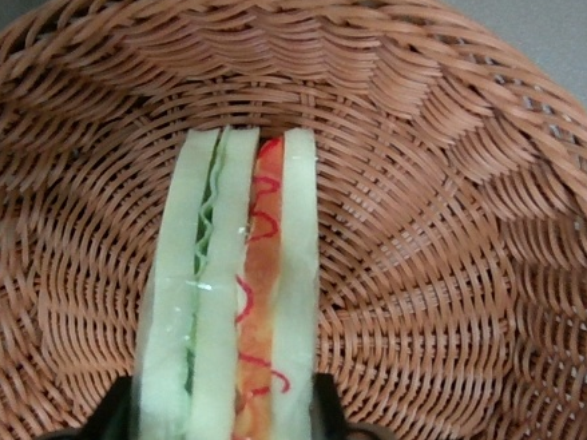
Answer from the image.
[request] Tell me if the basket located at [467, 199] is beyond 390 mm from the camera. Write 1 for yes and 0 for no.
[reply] 0
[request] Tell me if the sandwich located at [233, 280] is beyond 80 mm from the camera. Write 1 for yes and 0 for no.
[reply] 1
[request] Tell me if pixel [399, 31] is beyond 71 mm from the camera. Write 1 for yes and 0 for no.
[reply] 1
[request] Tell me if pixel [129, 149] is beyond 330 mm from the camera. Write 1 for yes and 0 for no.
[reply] 0
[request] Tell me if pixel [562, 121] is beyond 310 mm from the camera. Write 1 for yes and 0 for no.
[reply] 0
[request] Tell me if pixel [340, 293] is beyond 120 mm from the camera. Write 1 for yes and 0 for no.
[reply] 1
